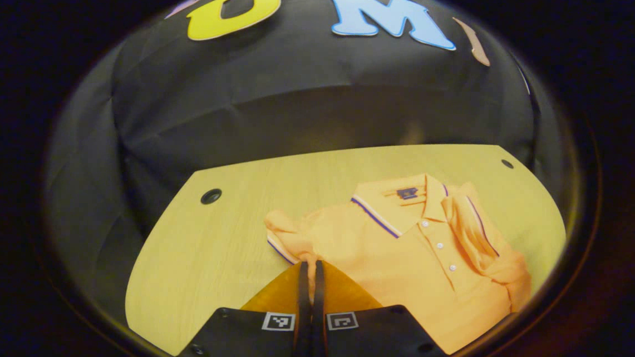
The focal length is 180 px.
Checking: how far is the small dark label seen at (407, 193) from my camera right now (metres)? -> Roughly 0.291 metres.
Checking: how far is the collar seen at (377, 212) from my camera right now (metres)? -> Roughly 0.260 metres.
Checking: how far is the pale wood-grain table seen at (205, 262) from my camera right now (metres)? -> Roughly 0.205 metres.
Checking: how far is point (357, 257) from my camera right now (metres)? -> Roughly 0.196 metres.
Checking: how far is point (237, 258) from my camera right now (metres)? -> Roughly 0.214 metres.
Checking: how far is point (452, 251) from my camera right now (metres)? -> Roughly 0.169 metres.
